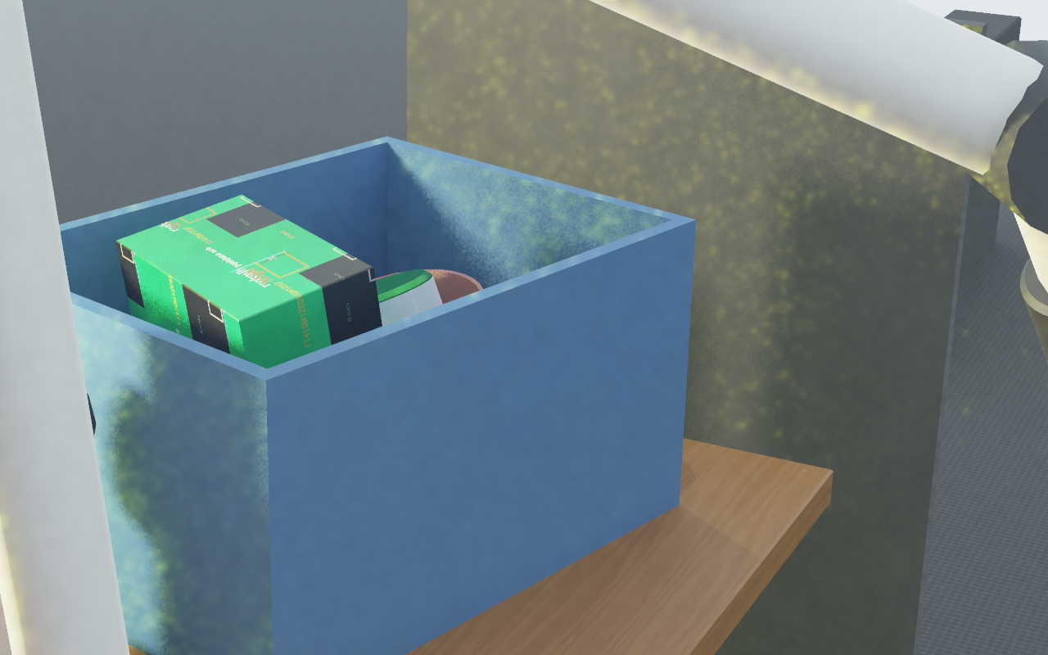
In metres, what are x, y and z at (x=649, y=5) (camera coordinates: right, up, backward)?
(0.050, 0.129, -0.777)

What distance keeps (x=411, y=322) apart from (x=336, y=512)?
12.0 cm

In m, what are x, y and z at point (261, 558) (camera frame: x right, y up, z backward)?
(-0.150, -0.132, -1.106)

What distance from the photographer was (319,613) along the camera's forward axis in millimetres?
1145

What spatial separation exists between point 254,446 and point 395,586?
0.528ft

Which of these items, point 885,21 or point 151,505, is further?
point 151,505

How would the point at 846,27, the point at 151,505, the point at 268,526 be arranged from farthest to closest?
the point at 151,505 > the point at 268,526 > the point at 846,27

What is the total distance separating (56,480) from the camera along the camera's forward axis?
0.845 meters

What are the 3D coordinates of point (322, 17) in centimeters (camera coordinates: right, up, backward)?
(-63.2, 97.0, -607.0)

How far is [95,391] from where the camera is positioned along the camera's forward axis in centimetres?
117.2

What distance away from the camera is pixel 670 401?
4.530ft

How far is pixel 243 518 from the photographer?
1107mm

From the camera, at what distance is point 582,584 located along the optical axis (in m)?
1.308

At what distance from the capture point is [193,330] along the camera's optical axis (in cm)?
123.1

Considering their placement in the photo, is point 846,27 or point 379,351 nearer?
point 846,27

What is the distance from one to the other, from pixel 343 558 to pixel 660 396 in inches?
12.27

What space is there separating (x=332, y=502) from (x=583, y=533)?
10.30 inches

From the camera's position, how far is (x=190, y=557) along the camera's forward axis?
115.2 cm

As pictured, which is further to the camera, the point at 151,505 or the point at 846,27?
the point at 151,505

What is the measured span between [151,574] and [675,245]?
0.419 m

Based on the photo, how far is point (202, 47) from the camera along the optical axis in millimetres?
5649

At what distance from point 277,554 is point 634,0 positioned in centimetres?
45.7

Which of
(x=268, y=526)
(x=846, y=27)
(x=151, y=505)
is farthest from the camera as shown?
(x=151, y=505)
